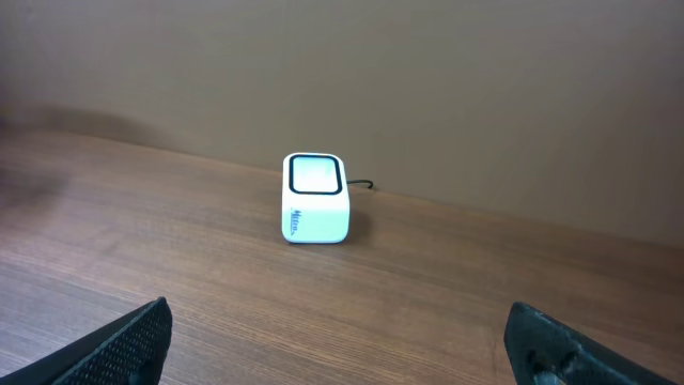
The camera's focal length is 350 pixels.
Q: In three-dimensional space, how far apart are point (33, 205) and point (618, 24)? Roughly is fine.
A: Around 0.85 meters
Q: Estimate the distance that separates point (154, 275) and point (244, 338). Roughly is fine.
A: Around 0.14 meters
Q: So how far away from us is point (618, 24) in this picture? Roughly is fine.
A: Around 0.45 meters
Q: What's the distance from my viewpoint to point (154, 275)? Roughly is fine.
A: Around 0.39 meters
